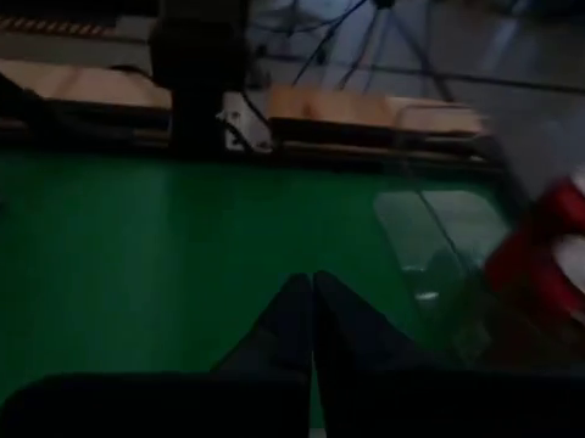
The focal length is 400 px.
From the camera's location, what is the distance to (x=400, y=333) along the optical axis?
7.2cm

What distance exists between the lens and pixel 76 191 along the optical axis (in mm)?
377

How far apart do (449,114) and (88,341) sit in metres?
0.54

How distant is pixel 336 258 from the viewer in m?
0.38

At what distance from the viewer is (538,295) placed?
0.829 feet

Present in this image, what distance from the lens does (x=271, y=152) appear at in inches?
17.80

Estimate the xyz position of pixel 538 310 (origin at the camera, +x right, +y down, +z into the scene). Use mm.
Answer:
(149, 56, 252)

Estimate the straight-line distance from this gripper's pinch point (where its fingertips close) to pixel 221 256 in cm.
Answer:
25.7

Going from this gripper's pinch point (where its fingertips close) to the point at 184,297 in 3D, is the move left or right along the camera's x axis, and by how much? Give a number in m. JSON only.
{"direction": "left", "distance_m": 0.091}

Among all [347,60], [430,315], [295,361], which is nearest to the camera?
[295,361]

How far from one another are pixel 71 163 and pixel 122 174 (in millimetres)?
57

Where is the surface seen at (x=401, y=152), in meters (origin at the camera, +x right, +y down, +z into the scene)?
(0.135, -0.083, 0.507)

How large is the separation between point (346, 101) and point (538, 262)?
37.2cm

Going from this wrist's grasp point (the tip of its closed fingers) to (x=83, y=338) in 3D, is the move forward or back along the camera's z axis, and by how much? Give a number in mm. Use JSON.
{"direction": "forward", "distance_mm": 172}

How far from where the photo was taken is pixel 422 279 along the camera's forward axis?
38.3cm

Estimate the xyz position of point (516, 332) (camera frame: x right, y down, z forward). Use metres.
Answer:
(0.144, 0.074, 0.268)

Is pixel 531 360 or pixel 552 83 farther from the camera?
pixel 552 83

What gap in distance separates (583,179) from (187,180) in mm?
343

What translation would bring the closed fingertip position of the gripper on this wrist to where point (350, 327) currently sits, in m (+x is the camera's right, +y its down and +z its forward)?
(0.009, 0.001, -0.036)

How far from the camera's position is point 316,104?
54.9cm

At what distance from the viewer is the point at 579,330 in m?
0.24

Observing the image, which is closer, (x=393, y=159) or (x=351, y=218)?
(x=351, y=218)

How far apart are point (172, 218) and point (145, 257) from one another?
5.1 centimetres

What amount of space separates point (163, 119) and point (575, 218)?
40.0 cm

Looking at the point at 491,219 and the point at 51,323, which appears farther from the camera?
the point at 491,219

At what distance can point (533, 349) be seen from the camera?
26.1cm

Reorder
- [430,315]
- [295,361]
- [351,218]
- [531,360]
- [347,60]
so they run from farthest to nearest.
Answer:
[347,60]
[351,218]
[430,315]
[531,360]
[295,361]
